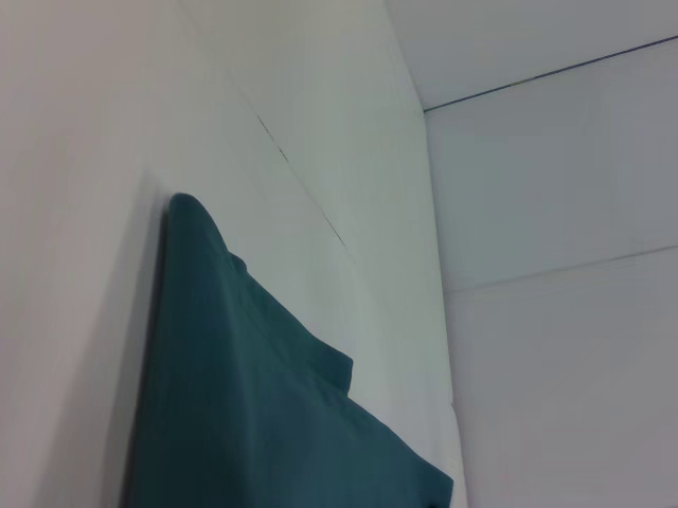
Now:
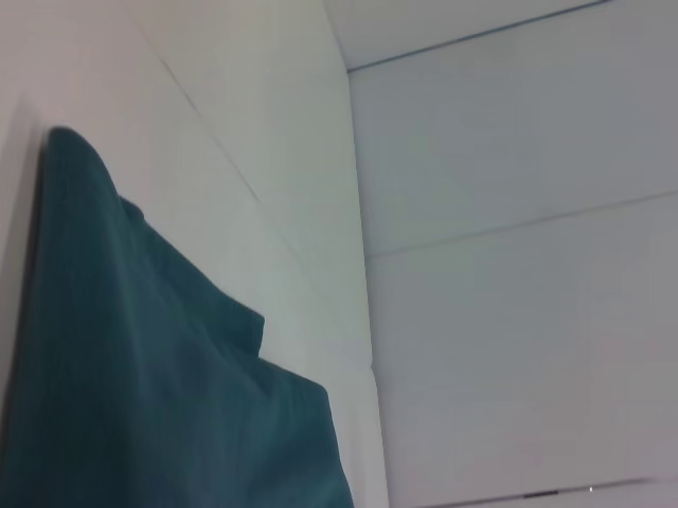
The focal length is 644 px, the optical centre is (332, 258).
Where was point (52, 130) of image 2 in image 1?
[173, 198]
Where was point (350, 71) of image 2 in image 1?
[426, 111]
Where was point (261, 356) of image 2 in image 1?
[350, 397]
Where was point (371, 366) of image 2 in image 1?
[451, 405]
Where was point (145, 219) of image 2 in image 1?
[247, 270]
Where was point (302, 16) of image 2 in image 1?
[380, 61]
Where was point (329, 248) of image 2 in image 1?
[409, 286]
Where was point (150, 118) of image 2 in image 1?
[250, 175]
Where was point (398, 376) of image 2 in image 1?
[480, 415]
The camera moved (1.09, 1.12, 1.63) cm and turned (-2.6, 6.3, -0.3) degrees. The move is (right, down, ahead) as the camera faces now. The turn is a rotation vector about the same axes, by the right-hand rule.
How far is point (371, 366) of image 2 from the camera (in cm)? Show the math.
In image 1: (451, 405)
Lens distortion: small
Corrected for the turn = (451, 405) rotated by (2.6, -6.3, 0.3) degrees = (378, 373)
Disparity in x = 378 - 371 = 7 px, too small to triangulate
Estimated depth ≈ 91.5 cm
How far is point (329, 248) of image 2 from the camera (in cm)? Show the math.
In image 1: (409, 286)
Lens distortion: small
Corrected for the turn = (409, 286) rotated by (2.6, -6.3, 0.3) degrees = (338, 257)
Disparity in x = 338 - 329 = 9 px, too small to triangulate
Estimated depth ≈ 79.3 cm
